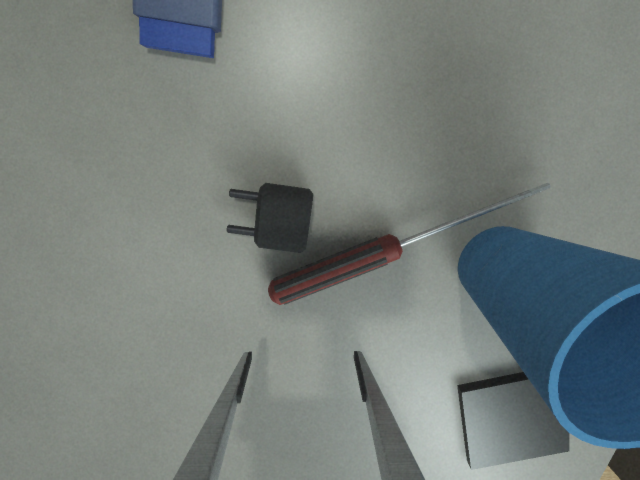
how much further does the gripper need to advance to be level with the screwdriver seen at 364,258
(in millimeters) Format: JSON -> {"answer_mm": 27}
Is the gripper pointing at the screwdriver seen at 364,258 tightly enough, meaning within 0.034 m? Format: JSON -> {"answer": false}
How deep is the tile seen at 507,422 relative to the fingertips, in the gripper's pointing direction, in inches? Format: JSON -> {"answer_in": 1.3}
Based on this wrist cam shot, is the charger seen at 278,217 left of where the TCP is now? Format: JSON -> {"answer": true}
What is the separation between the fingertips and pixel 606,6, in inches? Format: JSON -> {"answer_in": 8.6}
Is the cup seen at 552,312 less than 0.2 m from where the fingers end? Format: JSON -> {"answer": true}
